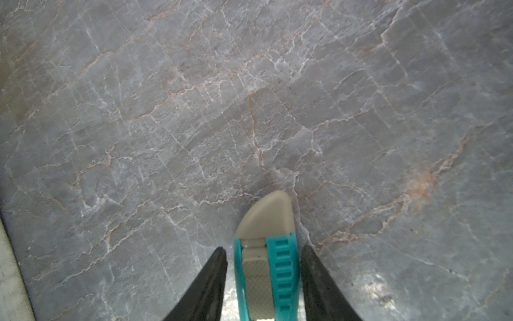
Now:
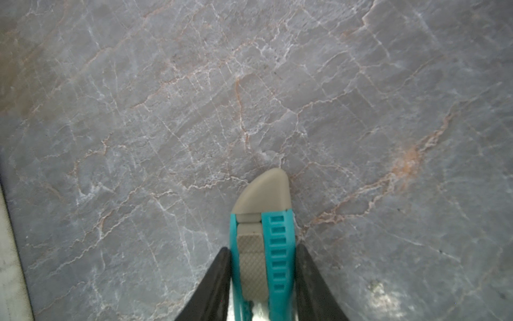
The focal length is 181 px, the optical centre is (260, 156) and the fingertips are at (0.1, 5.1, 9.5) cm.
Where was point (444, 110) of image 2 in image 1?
[460, 134]
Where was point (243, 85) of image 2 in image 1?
[256, 99]
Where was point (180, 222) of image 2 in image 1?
[192, 237]
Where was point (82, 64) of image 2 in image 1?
[81, 69]
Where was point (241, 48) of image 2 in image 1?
[253, 60]
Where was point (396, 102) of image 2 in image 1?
[413, 124]
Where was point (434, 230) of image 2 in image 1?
[445, 250]
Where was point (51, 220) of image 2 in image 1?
[55, 232]
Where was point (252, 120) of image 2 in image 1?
[265, 136]
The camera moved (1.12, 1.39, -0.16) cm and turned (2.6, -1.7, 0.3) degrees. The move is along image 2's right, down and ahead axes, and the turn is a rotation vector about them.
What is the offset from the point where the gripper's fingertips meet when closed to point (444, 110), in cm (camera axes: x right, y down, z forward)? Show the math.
In image 1: (460, 134)
Lens distortion: small
Without the rotation = (460, 134) rotated by (-2.6, 1.7, -0.3) degrees = (471, 141)
Shift in y = 141 - 110 = 31 px
Pixels from centre = 141 - 156 = -15 px
Depth = (focal length × move down - pixels from centre × move ahead) / shift = (181 × 1.39 - (-15) × (-0.16)) / 31 = (251.59 - 2.4) / 31 = 249.19 / 31 = 8.0 cm
Right of the camera ≈ 8.2 cm
Down from the camera ≈ -1.9 cm
From the fingertips = (right, down, depth) - fingertips = (8.2, -1.9, 8.0) - (0.1, 5.1, 9.5) = (8.1, -7.0, -1.5) cm
Is that point where the fingertips would close? no
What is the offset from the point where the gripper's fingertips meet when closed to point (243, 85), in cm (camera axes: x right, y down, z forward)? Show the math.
In image 1: (256, 99)
Lens distortion: small
Without the rotation = (256, 99) rotated by (-2.6, 1.7, -0.3) degrees = (261, 108)
Shift in y = 108 - 85 = 23 px
Pixels from centre = 108 - 156 = -48 px
Depth = (focal length × move down - pixels from centre × move ahead) / shift = (181 × 1.39 - (-48) × (-0.16)) / 23 = (251.59 - 7.68) / 23 = 243.91 / 23 = 10.6 cm
Right of the camera ≈ -1.0 cm
Down from the camera ≈ -3.9 cm
From the fingertips = (right, down, depth) - fingertips = (-1.0, -3.9, 10.6) - (0.1, 5.1, 9.5) = (-1.1, -9.0, 1.1) cm
Is that point where the fingertips would close? no
